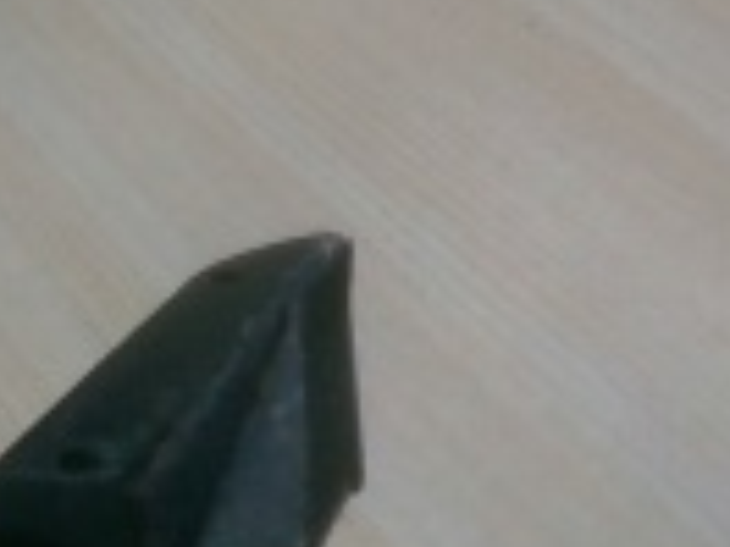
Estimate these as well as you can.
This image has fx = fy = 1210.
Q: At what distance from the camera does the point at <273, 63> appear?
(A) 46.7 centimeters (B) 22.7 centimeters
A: B
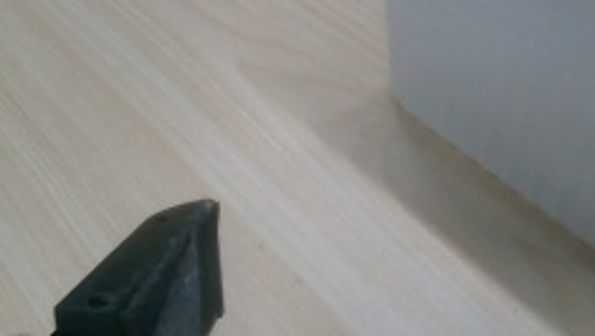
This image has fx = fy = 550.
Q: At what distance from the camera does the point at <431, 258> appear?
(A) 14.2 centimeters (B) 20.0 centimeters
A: B
